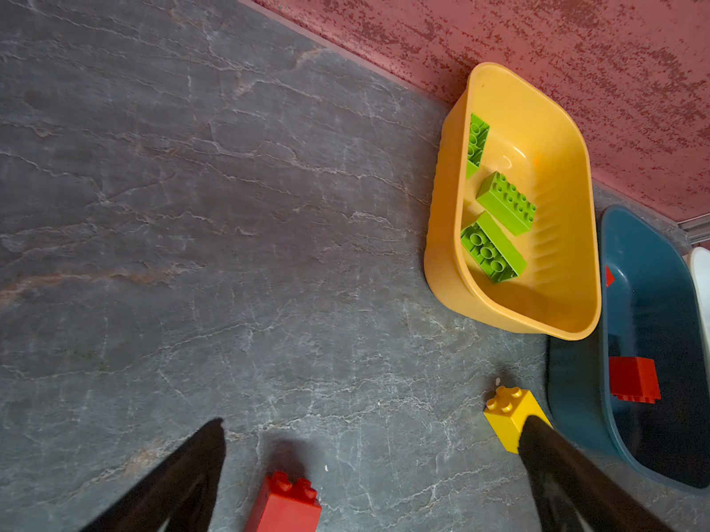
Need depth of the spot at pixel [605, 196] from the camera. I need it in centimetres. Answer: 42.6 centimetres
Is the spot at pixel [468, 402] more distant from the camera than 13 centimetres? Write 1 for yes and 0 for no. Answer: 1
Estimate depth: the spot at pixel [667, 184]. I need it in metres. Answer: 0.449 metres
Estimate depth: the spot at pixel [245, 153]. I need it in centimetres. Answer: 24.8 centimetres
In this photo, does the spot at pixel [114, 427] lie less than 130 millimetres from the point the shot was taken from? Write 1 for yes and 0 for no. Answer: 0
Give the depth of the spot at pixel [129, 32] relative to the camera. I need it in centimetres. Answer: 24.1 centimetres
